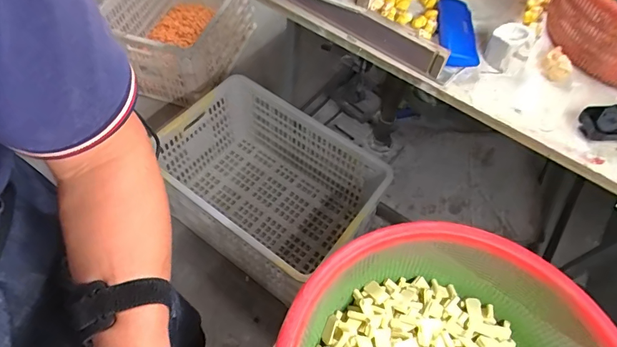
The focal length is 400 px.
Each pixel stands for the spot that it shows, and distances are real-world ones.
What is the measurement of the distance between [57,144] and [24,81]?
5.9 cm

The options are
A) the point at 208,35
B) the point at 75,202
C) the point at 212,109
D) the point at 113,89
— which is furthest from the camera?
the point at 208,35

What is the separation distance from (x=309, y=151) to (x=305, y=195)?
0.542ft

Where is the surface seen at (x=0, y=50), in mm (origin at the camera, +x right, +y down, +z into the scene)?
(-152, -61, 198)

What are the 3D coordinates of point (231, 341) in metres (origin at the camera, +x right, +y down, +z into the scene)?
(-0.218, 0.473, 1.127)

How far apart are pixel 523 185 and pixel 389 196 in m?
0.435

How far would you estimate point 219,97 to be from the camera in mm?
1273

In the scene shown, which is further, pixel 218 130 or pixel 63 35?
pixel 218 130

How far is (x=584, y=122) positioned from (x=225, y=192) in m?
1.079

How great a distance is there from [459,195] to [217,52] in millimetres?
1033

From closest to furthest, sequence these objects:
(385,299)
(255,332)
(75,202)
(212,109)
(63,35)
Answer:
1. (63,35)
2. (75,202)
3. (385,299)
4. (255,332)
5. (212,109)

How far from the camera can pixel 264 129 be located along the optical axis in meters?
1.396

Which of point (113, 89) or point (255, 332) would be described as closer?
point (113, 89)

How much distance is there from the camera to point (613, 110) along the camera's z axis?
547 millimetres

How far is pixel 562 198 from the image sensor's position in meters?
1.269

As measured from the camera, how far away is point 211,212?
1.002m

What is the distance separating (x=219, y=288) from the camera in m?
1.183

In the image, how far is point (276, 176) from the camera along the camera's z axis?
56.06 inches

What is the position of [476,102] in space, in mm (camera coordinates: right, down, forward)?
(248, -106, 592)

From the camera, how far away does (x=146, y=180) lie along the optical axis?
1.084 ft

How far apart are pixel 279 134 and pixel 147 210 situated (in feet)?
3.449

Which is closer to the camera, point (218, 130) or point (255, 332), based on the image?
point (255, 332)

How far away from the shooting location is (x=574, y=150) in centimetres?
54.6
